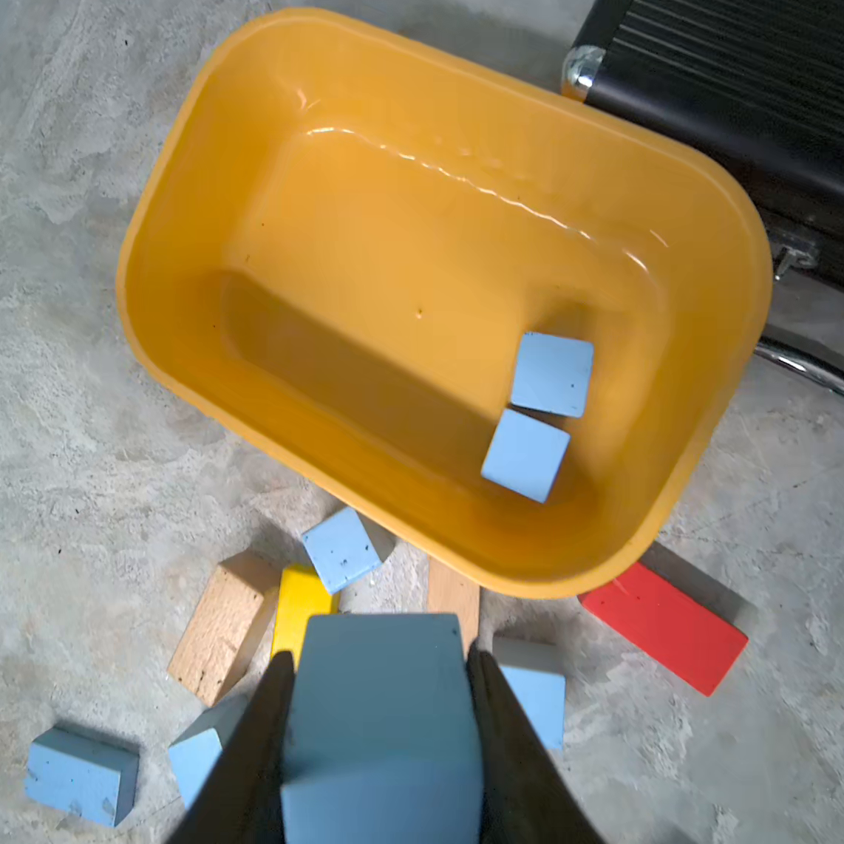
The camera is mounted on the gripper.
Question: If you measured both the blue cube @ (527, 445) and the yellow plastic tub @ (389, 208), which would turn out narrower?
[A] the blue cube
[B] the yellow plastic tub
Answer: A

Question: For moving the blue block @ (384, 737) to the blue cube @ (527, 445), state the direction in the image: up or down.
[A] down
[B] up
Answer: B

Question: If the robot picked up the yellow plastic tub @ (389, 208), which horizontal direction would it need to carry it to reach the blue cube @ (527, 445)?
[A] left
[B] right
Answer: B

Question: Relative position in the image: is the blue cube @ (527, 445) right or left of the blue block @ (384, 737)?
[A] left
[B] right
Answer: B

Question: Toward the blue block @ (384, 737): does the yellow plastic tub @ (389, 208) go closer to the camera or farther from the camera?
[A] closer
[B] farther
Answer: A

Question: Is the blue block @ (384, 737) at a larger or smaller distance from the camera than the blue cube @ (527, 445)? Pick farther or closer.
[A] closer
[B] farther
Answer: A

Question: Vertical direction only, in the image: which way is the yellow plastic tub @ (389, 208) from the blue block @ (384, 737), up or down?
[A] down
[B] up
Answer: B

